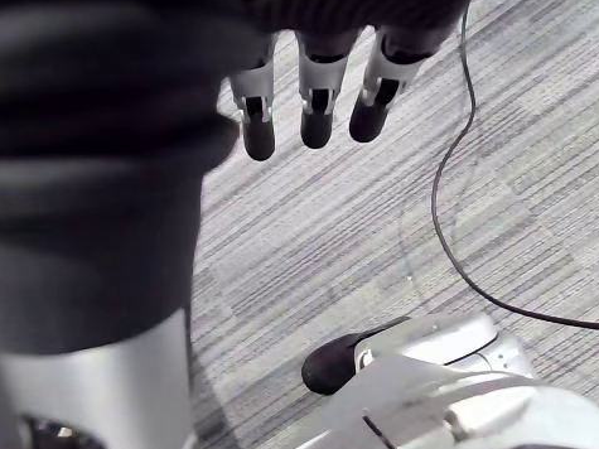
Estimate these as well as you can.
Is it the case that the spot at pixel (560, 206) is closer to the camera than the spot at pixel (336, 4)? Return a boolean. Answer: False
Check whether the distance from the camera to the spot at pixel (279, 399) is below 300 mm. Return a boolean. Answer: False
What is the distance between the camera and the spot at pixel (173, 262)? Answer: Approximately 61 mm
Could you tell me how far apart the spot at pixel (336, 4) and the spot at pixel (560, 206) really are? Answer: Approximately 615 mm
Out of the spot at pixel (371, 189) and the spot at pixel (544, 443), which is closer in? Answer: The spot at pixel (544, 443)
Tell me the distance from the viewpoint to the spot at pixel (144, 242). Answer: Approximately 54 mm
